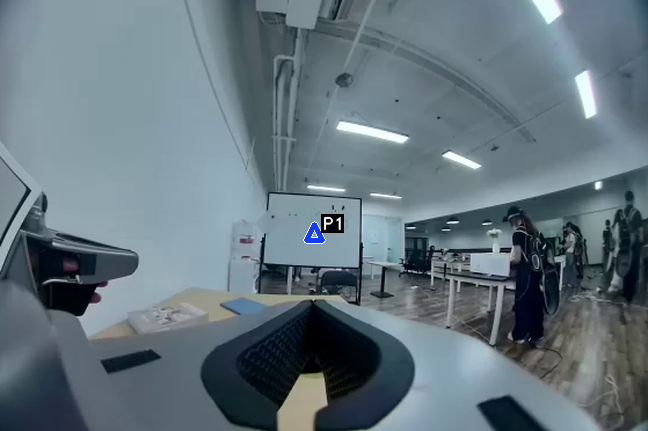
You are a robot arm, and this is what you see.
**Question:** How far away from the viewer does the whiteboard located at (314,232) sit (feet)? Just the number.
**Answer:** 6.9

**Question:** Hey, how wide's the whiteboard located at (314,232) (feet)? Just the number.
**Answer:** 3.9

